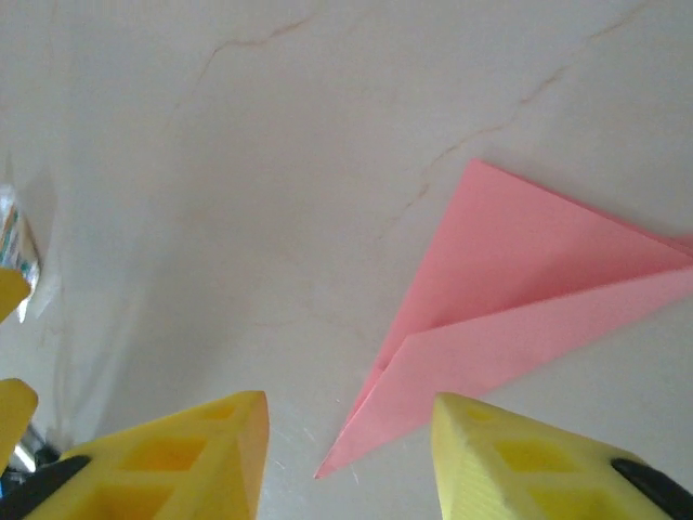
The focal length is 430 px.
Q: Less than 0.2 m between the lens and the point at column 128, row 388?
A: no
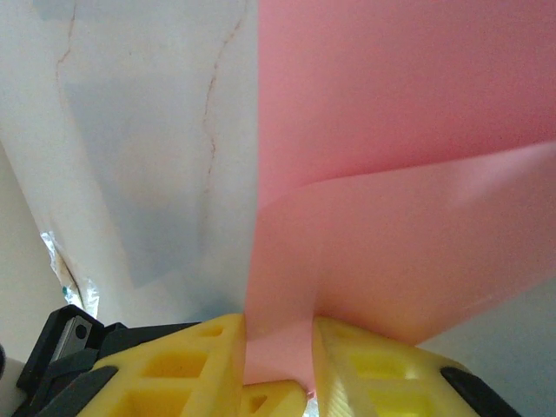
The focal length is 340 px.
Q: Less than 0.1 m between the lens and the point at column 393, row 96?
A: yes
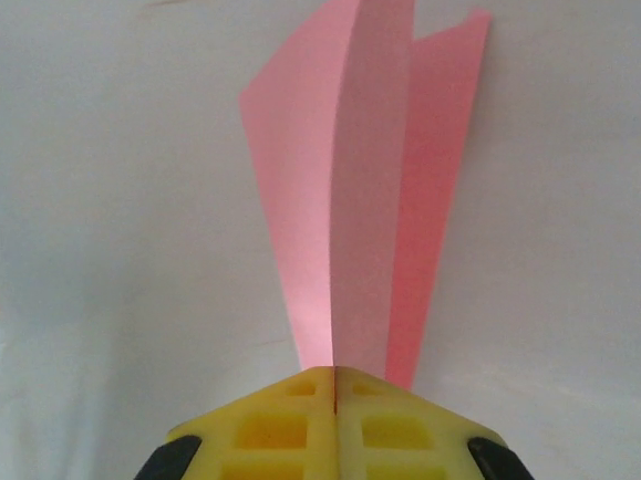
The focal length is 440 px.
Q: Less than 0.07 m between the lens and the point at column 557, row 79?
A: no
